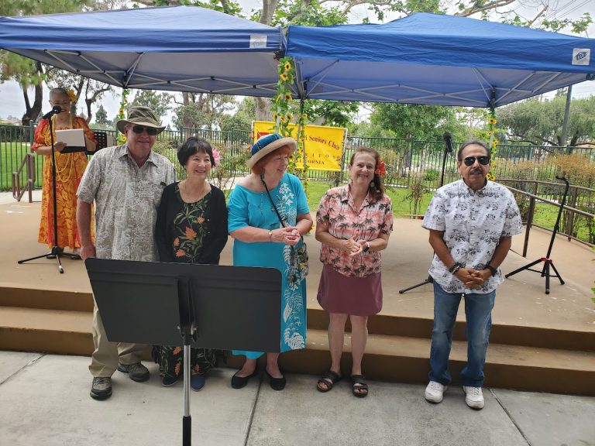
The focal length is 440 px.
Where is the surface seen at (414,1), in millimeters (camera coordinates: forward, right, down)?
(15477, 4070, -7721)

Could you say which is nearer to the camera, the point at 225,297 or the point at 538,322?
the point at 225,297

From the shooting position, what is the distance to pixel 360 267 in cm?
301

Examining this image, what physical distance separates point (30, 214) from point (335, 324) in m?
6.51

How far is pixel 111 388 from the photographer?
3.08 meters

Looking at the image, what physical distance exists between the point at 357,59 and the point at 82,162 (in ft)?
10.7

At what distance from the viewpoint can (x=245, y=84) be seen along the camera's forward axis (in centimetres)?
688

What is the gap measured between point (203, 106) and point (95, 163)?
3710 centimetres

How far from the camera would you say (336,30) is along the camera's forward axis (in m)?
3.73

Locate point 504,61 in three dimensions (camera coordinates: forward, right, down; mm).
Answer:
(3670, 1715, -1337)

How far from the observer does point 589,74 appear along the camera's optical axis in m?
3.93

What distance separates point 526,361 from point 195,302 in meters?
2.79

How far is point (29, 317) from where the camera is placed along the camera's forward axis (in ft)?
12.4

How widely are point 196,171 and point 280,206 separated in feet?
1.90

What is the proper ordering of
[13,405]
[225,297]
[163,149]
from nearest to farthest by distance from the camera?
[225,297] < [13,405] < [163,149]

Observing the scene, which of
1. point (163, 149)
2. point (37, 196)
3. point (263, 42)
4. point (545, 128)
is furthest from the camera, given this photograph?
point (545, 128)

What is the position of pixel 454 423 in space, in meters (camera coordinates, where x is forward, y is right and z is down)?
(2.89, 1.02, 1.31)

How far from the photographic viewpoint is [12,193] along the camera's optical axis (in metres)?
10.8

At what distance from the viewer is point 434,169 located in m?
14.4

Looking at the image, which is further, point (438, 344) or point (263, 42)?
point (263, 42)

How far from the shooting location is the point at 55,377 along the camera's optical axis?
3.23 metres

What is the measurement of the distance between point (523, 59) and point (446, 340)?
2.40 m

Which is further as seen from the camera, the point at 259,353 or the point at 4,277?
the point at 4,277
